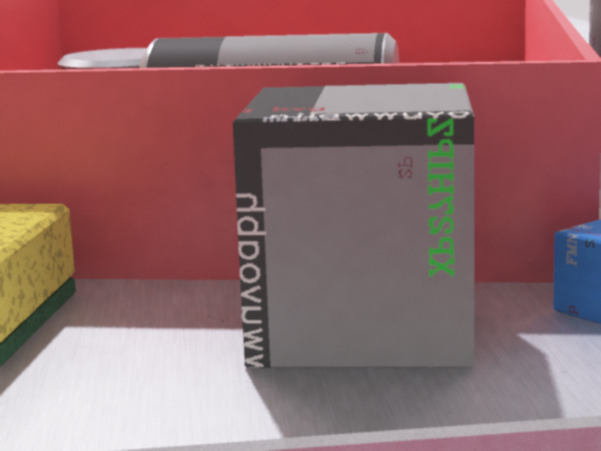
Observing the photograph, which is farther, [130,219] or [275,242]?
[130,219]

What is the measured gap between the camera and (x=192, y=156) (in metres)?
0.420

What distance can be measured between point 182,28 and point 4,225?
650 mm

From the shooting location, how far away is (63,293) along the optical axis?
1.330 feet

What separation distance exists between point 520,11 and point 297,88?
0.629m

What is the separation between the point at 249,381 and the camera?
0.334 metres

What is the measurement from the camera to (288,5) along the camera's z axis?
0.997 m

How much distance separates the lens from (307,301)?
33.6 centimetres

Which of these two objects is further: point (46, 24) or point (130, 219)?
point (46, 24)

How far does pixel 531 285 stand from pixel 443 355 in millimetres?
85

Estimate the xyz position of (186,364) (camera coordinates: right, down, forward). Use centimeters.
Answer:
(-3.3, 4.0, 34.9)

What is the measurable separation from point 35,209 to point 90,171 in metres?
0.030

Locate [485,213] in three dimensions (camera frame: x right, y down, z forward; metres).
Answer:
(0.063, -0.004, 0.410)

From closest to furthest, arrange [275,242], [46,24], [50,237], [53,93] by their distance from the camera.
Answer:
[275,242] → [50,237] → [53,93] → [46,24]

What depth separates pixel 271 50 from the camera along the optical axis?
57.3 cm

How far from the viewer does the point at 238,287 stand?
1.381ft

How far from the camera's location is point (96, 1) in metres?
1.019
